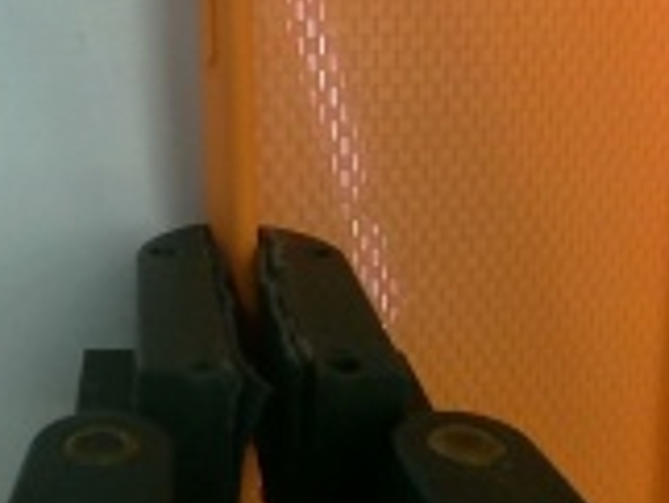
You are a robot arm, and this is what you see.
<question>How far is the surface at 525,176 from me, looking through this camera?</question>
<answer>I'd say 10.8 centimeters.</answer>
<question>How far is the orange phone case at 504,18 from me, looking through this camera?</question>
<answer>I'd say 10.3 centimeters.</answer>
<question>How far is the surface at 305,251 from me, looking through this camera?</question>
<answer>I'd say 8.9 centimeters.</answer>
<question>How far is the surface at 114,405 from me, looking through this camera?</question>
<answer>I'd say 7.7 centimeters.</answer>
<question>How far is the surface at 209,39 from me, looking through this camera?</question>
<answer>I'd say 9.6 centimeters.</answer>
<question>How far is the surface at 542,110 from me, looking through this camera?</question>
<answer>I'd say 10.8 centimeters.</answer>
